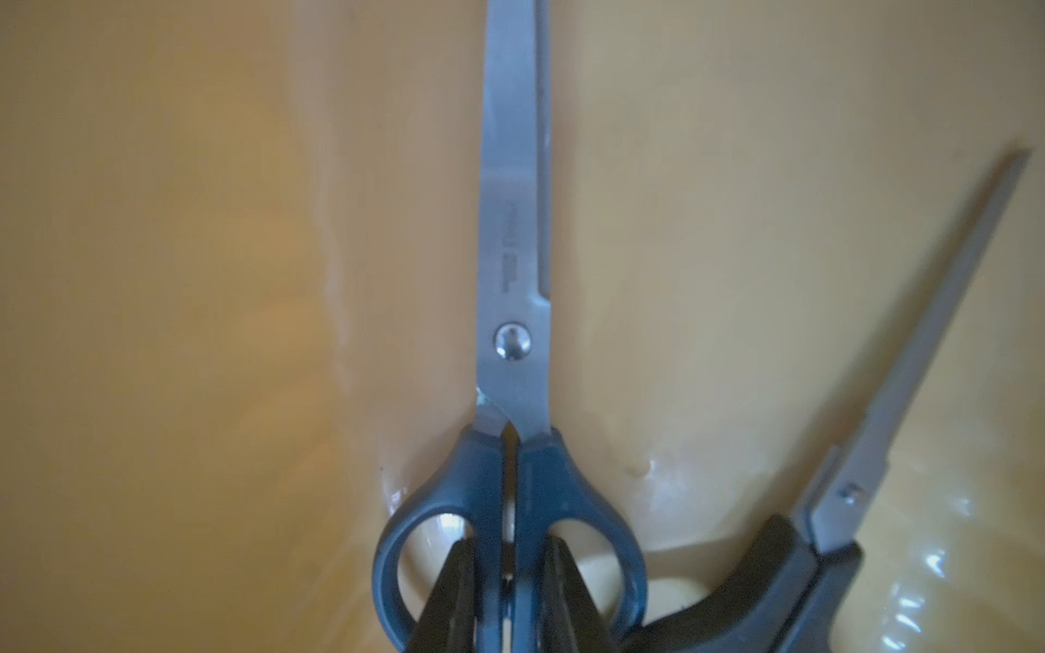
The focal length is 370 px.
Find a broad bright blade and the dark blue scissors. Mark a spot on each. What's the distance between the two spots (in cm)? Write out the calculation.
Broad bright blade: at (513, 302), depth ≈ 7.7 cm
Dark blue scissors: at (462, 491), depth ≈ 8.6 cm
Difference across the image ≈ 4.2 cm
Depth difference = 8.6 - 7.7 = 0.9 cm
Total distance = √(difference across the image² + depth difference²) = √(4.2² + 0.9²) = 4.3 cm
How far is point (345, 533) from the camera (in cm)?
10.5
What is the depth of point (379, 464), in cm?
10.4
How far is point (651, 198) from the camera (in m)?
0.078
